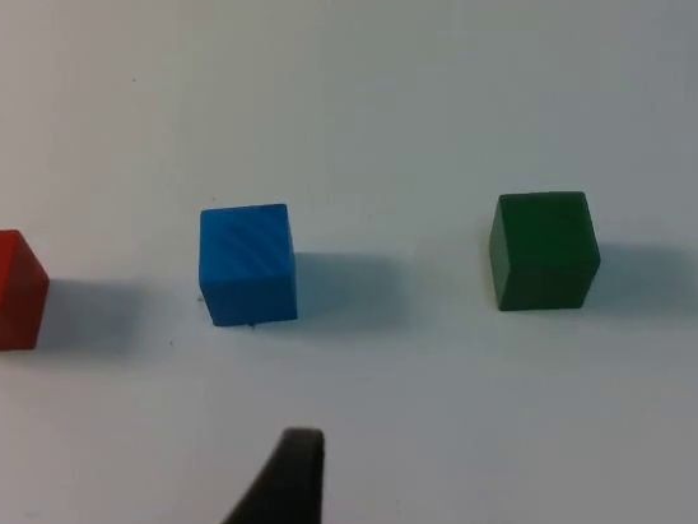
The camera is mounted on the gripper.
camera depth of the green cube located at (x=545, y=251) (centimeters): 42
camera-to-pixel (x=35, y=335) distance (centimeters): 45
pixel (x=646, y=404) depth (centimeters): 42
nearer to lens (pixel (x=431, y=306) / pixel (x=170, y=101)): pixel (x=431, y=306)
pixel (x=582, y=291) depth estimate (centimeters): 44
measured depth of pixel (x=577, y=316) (centimeters): 45
pixel (x=582, y=291) to the green cube located at (x=545, y=251) straight line (centimeters): 4
pixel (x=301, y=245) camera range (centimeters): 49
